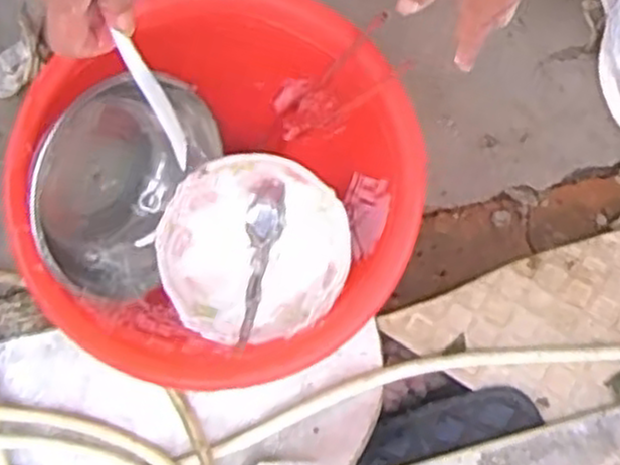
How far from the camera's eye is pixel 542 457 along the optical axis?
0.72 meters

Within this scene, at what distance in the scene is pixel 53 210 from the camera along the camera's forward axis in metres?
0.69

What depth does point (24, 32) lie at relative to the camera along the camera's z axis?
81.6cm

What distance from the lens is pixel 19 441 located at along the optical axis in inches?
28.85

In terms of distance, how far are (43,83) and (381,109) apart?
0.31 m

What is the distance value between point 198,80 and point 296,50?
98 mm

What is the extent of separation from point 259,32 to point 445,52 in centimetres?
20.2

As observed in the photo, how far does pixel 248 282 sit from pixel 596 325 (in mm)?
343

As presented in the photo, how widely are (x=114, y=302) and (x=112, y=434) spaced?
0.14 metres

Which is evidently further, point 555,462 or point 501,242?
point 501,242

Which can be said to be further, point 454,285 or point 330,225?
point 454,285

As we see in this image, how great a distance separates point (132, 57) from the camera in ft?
1.71

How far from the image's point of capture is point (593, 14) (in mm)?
825

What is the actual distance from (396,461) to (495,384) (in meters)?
0.12

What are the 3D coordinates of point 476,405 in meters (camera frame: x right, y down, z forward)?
(0.161, 0.167, 0.750)

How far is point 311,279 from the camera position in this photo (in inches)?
27.79

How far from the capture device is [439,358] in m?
0.76

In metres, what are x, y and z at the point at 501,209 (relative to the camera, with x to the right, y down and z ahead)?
(0.199, -0.024, 0.799)

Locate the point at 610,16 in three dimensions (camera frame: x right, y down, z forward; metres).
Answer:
(0.307, -0.221, 0.783)

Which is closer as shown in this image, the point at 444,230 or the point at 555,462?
the point at 555,462

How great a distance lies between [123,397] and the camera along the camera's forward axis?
2.446ft
